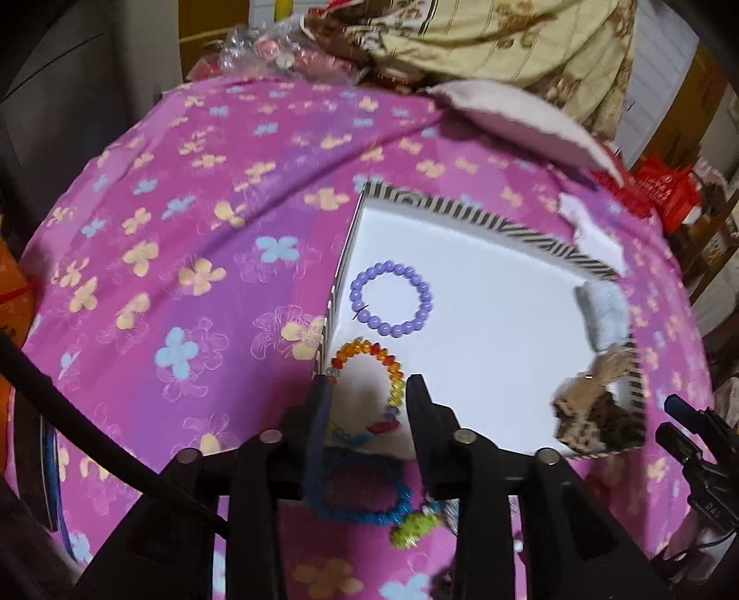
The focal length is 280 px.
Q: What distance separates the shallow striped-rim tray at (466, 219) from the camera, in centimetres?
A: 27.1
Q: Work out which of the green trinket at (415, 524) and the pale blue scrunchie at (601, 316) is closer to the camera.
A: green trinket
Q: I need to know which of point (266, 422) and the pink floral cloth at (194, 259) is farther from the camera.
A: pink floral cloth at (194, 259)
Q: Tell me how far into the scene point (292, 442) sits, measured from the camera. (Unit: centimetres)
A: 8.0
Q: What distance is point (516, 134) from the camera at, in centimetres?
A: 39.5
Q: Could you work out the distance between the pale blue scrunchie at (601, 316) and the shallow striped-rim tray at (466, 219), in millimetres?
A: 189
